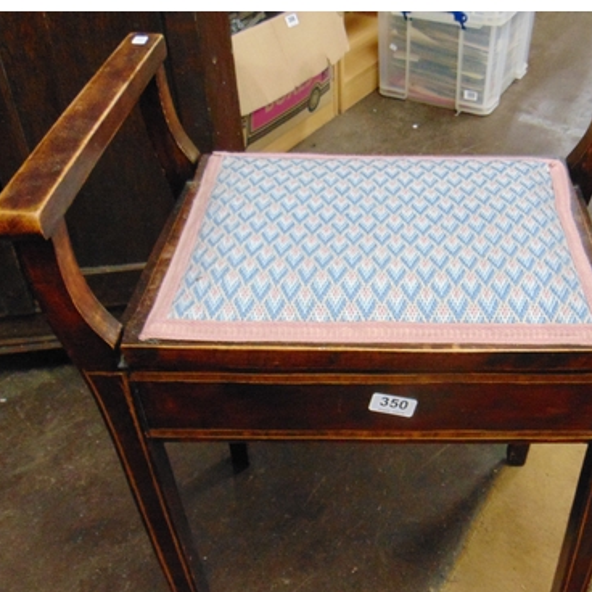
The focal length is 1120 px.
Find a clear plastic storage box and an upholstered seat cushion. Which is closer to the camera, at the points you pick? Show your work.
Clear plastic storage box: pixel (452, 55), depth ≈ 251.2 cm
Upholstered seat cushion: pixel (380, 253), depth ≈ 107.7 cm
Compare the depths: 107.7 < 251.2
Closer to the camera: upholstered seat cushion
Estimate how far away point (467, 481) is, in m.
1.515
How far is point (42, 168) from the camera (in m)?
0.949
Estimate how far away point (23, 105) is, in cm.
142.1
